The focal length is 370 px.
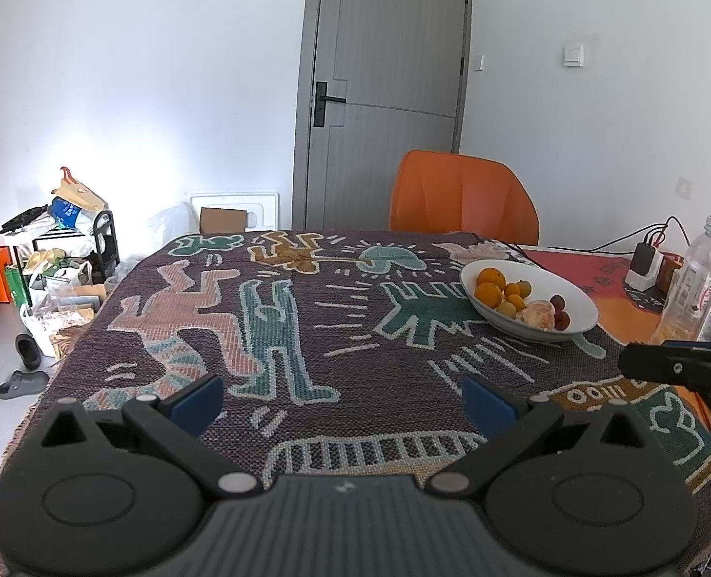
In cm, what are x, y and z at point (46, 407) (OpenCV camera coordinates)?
(-28.4, 11.0, 23.0)

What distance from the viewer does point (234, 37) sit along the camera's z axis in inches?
54.77

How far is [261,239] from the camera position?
63.0 centimetres

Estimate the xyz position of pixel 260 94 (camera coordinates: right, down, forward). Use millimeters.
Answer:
(-459, -954, 1562)

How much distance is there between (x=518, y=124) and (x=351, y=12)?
3.256ft

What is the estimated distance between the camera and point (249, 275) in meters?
0.507

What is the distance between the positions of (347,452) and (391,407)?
0.064 m

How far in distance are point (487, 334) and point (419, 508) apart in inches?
15.66

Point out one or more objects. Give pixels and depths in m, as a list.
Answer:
- orange moulded chair [464,193]: 1.014 m
- grey panelled door [388,87]: 1.667 m

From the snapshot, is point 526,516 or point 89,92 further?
point 89,92

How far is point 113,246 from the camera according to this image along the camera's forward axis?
166.0 centimetres

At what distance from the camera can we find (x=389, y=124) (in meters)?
1.761

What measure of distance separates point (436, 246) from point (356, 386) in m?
0.414

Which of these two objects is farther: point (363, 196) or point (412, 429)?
point (363, 196)

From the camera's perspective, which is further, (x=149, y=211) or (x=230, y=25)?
(x=149, y=211)

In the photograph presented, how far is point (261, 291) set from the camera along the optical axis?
46.1 cm

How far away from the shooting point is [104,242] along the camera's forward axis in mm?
1571

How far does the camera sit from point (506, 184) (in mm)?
1005
